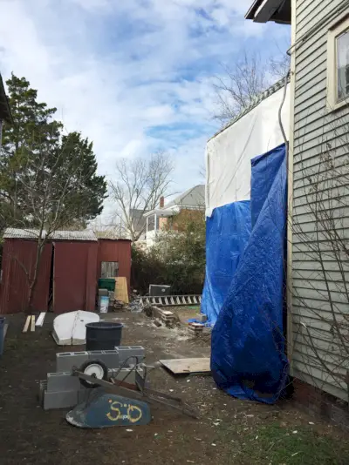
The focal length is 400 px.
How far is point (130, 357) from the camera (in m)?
5.434
